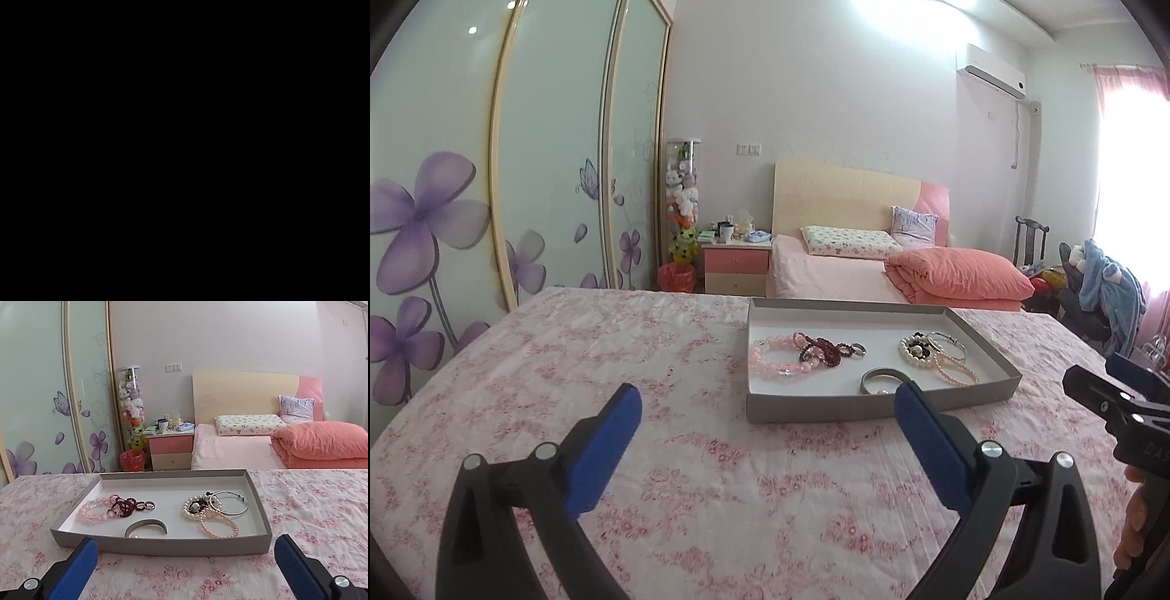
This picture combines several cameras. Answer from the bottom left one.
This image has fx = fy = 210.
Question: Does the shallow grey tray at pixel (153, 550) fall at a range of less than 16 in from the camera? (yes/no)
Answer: Yes

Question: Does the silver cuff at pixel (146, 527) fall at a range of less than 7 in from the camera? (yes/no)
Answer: No

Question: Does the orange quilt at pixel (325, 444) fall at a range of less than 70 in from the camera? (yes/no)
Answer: Yes

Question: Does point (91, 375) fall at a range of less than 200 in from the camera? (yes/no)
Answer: Yes

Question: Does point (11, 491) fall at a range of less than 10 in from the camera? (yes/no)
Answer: No

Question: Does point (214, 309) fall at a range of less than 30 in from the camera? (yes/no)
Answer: No

